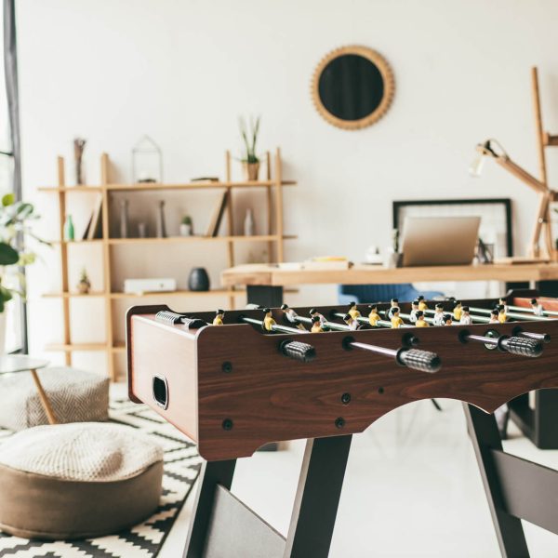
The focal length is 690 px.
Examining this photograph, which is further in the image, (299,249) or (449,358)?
(299,249)

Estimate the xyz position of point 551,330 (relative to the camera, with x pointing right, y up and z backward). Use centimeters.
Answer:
(62, -12, -155)

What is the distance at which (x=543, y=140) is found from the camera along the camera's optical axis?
456 centimetres

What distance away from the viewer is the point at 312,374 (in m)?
1.31

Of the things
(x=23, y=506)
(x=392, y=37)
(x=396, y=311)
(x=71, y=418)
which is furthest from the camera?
(x=392, y=37)

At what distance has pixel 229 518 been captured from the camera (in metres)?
1.76

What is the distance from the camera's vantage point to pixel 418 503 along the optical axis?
2.46m

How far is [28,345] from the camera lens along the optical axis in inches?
203

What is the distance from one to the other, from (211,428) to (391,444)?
2.15 metres

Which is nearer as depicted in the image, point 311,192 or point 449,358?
point 449,358

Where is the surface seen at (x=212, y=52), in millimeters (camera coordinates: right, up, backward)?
(-488, 1664, -5051)

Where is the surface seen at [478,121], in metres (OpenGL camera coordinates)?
(1.47, 1.16, -5.05)

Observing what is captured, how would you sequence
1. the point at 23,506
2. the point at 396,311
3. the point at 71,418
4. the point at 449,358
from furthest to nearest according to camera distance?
the point at 71,418 > the point at 23,506 > the point at 396,311 > the point at 449,358

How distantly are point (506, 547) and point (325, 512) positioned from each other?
768 mm

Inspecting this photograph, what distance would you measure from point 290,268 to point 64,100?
280 centimetres

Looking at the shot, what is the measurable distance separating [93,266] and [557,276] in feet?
11.0

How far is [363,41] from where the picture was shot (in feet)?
16.5

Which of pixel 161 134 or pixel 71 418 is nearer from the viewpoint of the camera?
pixel 71 418

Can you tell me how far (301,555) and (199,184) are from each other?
3.58m

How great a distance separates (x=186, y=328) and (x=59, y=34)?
14.1 feet

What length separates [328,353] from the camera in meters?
1.33

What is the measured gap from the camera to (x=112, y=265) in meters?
5.08

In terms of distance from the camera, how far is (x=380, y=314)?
6.39 ft
